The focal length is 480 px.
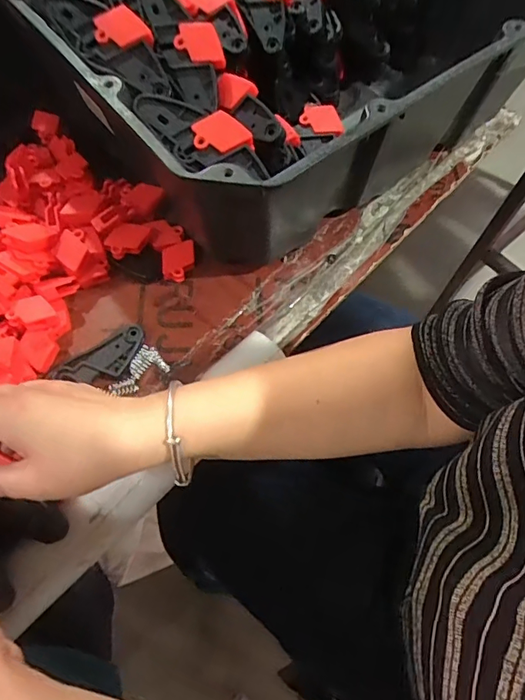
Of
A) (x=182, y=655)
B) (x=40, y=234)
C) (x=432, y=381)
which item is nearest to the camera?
(x=432, y=381)

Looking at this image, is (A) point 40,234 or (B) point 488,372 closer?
(B) point 488,372

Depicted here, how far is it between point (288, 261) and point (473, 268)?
669 millimetres

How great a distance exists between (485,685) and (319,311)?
30.2 cm

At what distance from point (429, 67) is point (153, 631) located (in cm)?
106.8

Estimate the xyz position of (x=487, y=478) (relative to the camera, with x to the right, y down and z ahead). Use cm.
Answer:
(12.0, 6.9, 25.5)

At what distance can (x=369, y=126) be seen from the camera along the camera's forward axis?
0.324 meters

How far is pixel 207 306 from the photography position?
1.434ft

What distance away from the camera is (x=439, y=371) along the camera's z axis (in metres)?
0.294

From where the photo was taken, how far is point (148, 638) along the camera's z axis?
0.941 m

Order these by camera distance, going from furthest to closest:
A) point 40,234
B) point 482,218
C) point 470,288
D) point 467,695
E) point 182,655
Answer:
point 482,218
point 470,288
point 182,655
point 40,234
point 467,695

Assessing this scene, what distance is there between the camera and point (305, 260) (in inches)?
18.20

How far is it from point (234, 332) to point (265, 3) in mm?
296

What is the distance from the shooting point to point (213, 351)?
16.41 inches

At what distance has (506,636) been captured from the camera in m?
0.199

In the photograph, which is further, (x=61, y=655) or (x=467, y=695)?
(x=61, y=655)

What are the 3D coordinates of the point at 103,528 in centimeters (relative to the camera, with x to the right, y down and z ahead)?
(-11.5, 12.9, 34.6)

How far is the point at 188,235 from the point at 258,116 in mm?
131

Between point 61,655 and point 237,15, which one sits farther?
point 61,655

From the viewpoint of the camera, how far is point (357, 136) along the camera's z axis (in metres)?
0.326

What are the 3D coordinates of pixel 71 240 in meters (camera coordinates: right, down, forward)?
(-0.172, -0.099, 0.431)

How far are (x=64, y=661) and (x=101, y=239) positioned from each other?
1.449ft

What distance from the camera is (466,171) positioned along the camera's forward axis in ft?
1.671
